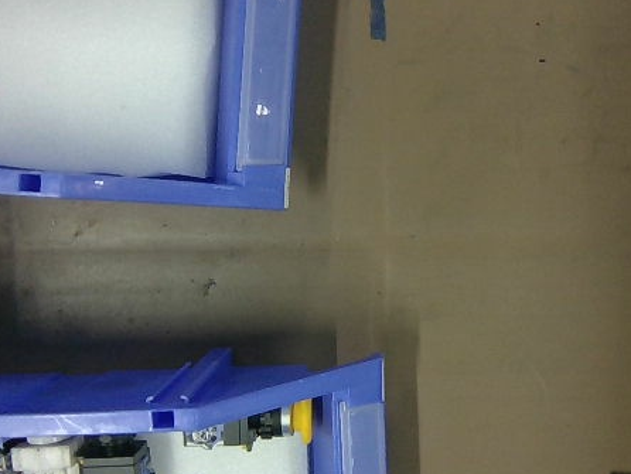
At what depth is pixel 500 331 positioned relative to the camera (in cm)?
39.3

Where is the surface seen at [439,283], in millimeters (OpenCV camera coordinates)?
(75, 28, 392)

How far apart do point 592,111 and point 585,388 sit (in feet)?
0.56

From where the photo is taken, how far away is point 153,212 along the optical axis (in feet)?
1.30

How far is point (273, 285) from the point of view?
1.300ft

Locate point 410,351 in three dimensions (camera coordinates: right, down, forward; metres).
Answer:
(0.058, 0.070, 0.396)

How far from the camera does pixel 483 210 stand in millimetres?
387

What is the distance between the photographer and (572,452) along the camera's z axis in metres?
0.40

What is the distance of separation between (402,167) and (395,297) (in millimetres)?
78

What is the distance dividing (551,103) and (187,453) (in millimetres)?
299

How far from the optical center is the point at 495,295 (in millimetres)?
392

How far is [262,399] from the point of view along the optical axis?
0.29 m

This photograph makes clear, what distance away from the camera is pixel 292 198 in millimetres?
390

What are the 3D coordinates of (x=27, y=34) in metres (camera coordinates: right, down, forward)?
(-0.159, -0.112, 0.376)

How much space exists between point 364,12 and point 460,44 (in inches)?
2.32

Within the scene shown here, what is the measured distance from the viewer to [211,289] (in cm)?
39.8

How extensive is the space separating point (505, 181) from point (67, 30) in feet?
0.87
